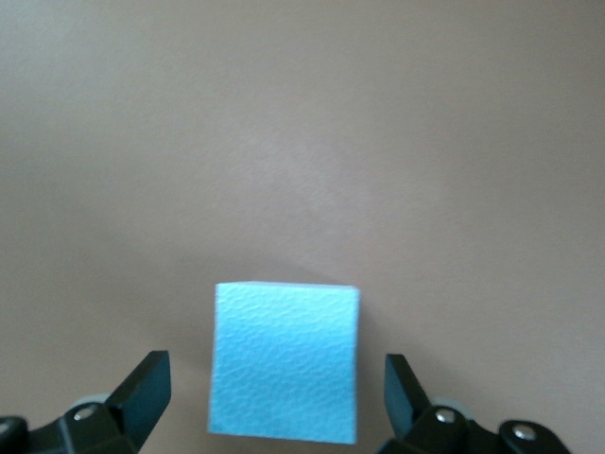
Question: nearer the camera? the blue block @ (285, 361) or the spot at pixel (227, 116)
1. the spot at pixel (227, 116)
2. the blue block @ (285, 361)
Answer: 2. the blue block @ (285, 361)

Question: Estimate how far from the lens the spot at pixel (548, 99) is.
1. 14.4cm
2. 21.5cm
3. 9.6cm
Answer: 2. 21.5cm

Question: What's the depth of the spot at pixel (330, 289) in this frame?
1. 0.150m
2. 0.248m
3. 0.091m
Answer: 1. 0.150m

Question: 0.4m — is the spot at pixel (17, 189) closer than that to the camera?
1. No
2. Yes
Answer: 2. Yes

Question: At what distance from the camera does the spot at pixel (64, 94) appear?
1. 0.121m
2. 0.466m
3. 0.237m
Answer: 3. 0.237m

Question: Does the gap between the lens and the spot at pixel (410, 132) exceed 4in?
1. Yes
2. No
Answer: 1. Yes

